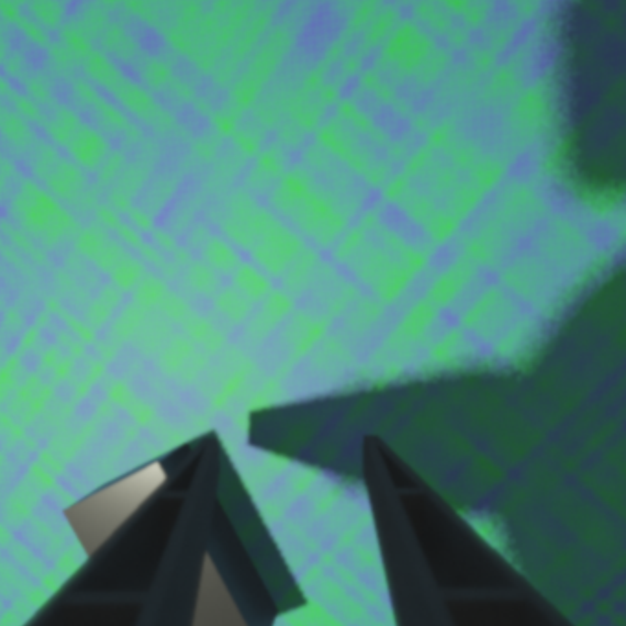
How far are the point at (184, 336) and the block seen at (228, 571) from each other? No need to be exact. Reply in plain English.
Around 2 inches, point to point.
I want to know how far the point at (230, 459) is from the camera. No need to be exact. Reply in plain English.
5 inches, roughly.
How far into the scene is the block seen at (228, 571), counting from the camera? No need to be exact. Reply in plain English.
About 5 inches from the camera.
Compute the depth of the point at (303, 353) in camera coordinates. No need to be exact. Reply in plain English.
I'd say 5 inches.
